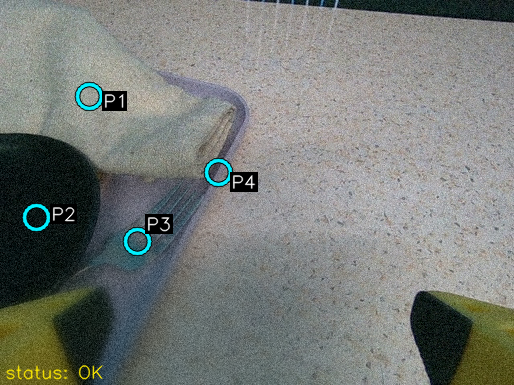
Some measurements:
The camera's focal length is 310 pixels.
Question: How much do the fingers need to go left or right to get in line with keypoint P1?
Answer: 10.8 centimetres to the left

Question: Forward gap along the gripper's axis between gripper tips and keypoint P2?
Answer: 6.3 centimetres

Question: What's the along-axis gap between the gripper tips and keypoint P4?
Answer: 11.9 centimetres

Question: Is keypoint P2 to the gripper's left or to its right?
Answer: Left

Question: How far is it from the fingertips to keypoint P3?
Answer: 9.9 centimetres

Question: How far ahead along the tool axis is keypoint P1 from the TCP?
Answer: 13.0 centimetres

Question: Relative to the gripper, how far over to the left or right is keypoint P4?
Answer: 2.9 centimetres to the left

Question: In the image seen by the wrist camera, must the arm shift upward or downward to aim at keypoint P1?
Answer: Up

